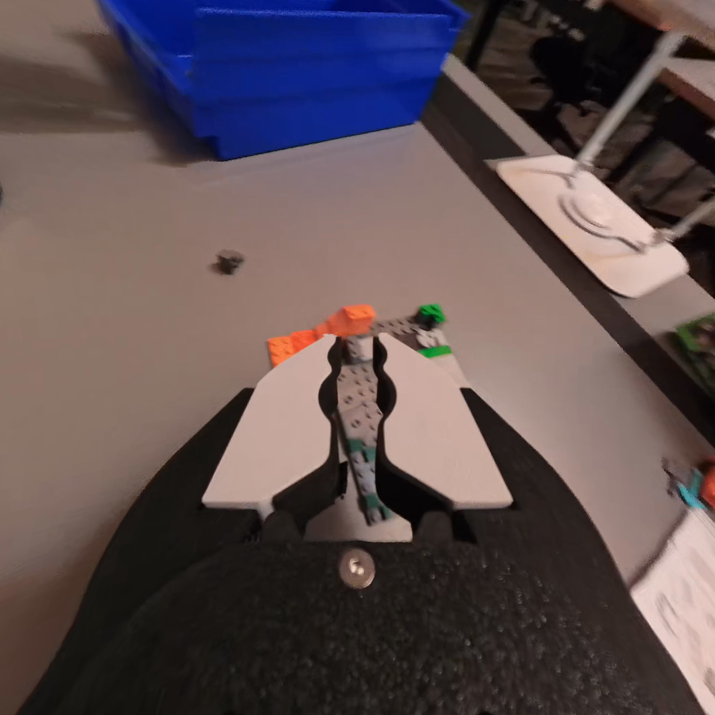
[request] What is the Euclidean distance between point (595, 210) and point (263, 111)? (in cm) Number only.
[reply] 38.9
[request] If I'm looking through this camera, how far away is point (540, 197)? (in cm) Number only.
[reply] 36.6
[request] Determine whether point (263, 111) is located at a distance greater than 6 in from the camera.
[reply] yes
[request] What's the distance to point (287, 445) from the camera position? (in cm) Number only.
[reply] 7.6
